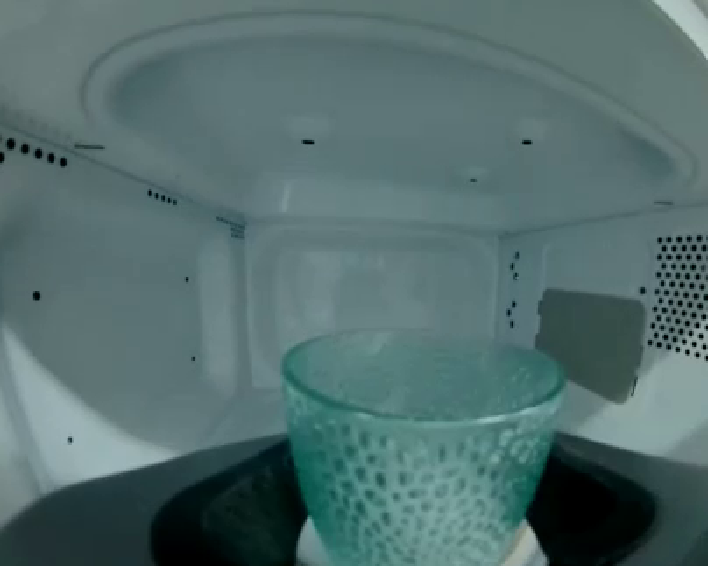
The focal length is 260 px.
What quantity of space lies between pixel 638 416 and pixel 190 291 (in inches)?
12.67

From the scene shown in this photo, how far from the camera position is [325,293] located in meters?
0.276

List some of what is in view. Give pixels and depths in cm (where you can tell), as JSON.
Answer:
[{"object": "microwave", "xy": [123, 312]}, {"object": "cup", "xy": [421, 470], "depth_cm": 4.4}]

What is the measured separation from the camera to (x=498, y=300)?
0.854 ft

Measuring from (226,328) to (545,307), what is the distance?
291 mm

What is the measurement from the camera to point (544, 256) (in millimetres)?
193

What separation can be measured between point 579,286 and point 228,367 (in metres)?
0.313

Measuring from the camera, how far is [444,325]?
0.271 metres

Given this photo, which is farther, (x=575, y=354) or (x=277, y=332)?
(x=277, y=332)

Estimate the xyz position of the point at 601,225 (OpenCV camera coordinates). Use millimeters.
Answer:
(164, -44, 129)

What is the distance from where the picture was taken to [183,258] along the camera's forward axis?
0.634 feet

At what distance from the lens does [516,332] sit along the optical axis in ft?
0.741

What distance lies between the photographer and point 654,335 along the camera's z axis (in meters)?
0.084

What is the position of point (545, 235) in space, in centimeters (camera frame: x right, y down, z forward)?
(16.5, -4.5, 19.1)

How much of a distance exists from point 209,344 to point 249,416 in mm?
74

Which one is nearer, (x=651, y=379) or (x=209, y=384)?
(x=651, y=379)

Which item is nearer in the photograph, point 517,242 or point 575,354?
point 575,354

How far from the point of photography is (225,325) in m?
0.247
